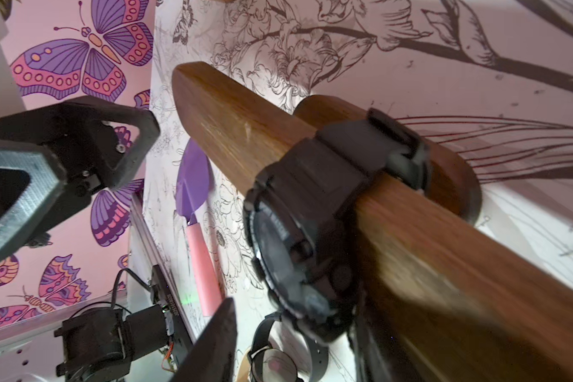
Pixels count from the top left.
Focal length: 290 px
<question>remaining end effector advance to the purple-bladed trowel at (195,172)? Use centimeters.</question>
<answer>25.0 cm</answer>
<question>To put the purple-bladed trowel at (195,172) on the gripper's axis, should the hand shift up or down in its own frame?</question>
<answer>Down</answer>
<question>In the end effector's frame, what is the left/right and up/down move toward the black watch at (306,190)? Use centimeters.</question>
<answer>Right: 0.3 cm, up: 3.8 cm</answer>
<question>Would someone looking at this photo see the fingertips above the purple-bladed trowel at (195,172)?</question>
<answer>No</answer>
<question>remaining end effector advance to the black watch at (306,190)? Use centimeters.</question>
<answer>1.2 cm</answer>
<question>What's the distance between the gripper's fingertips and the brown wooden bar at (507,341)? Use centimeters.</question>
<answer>5.8 cm</answer>
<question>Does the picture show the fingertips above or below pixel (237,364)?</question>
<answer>Above</answer>
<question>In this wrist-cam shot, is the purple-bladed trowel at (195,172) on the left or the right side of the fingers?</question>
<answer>Left</answer>
